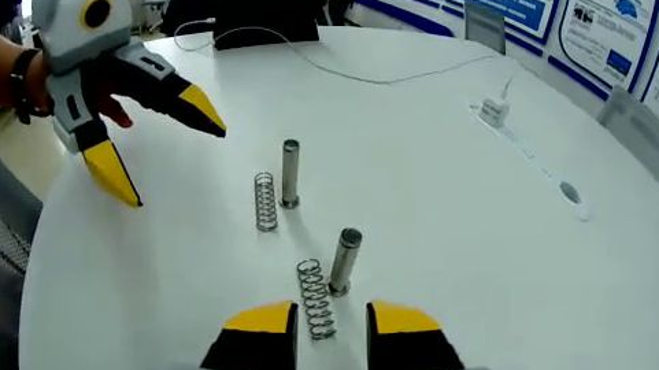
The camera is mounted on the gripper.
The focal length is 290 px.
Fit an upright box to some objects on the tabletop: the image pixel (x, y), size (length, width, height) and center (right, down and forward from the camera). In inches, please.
metal pin: [350, 240]; [0.5, 0.4, 2.3]; [0.3, 1.9, 6.3] in
metal pin: [291, 148]; [0.5, 0.3, 2.3]; [-1.1, -0.2, 8.3] in

